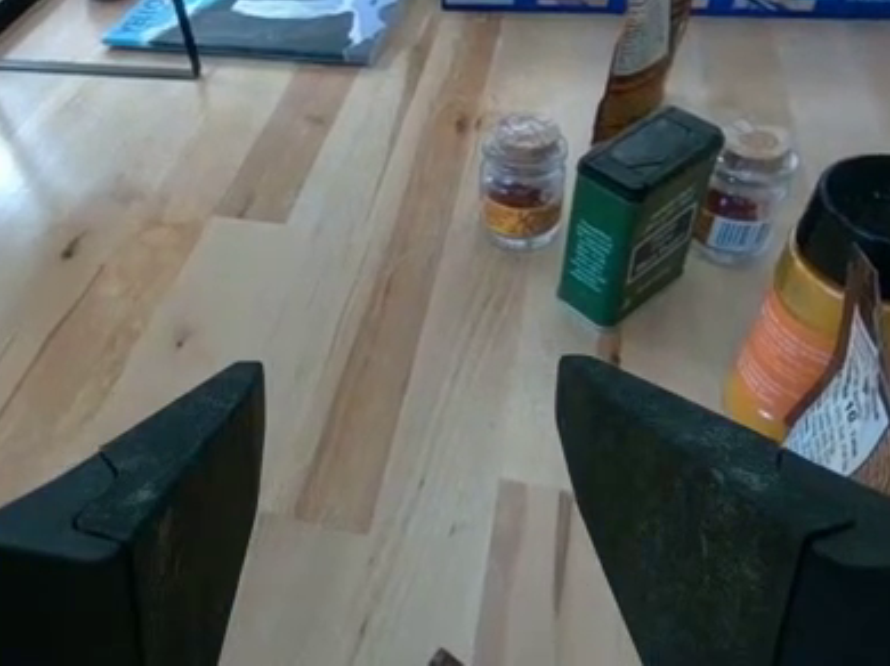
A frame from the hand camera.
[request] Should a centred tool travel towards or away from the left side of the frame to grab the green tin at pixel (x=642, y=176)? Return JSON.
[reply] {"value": "away from"}
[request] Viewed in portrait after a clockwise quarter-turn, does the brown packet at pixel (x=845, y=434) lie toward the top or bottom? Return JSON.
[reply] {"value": "bottom"}
